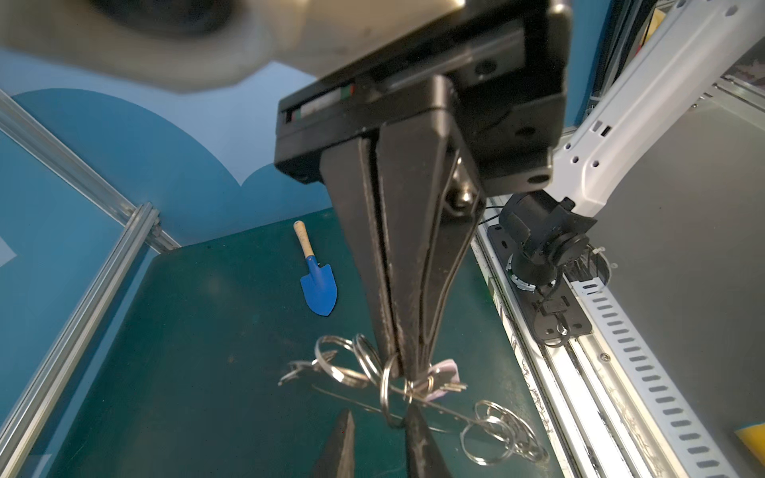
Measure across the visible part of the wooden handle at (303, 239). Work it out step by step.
Actual span: about 7.8 cm
Opposite edges: (296, 220), (310, 255)
Apparent span = sqrt((310 - 296)^2 + (255 - 220)^2) = 38 px
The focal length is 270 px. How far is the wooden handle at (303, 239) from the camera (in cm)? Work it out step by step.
Depth = focal length * actual span / apparent span = 270 * 7.8 / 38 = 55.4 cm
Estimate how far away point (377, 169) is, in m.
0.09
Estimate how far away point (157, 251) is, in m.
0.64
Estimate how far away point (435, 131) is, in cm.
7.7
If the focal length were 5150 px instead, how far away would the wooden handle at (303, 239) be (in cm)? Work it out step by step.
Depth = focal length * actual span / apparent span = 5150 * 7.8 / 38 = 1057.1 cm
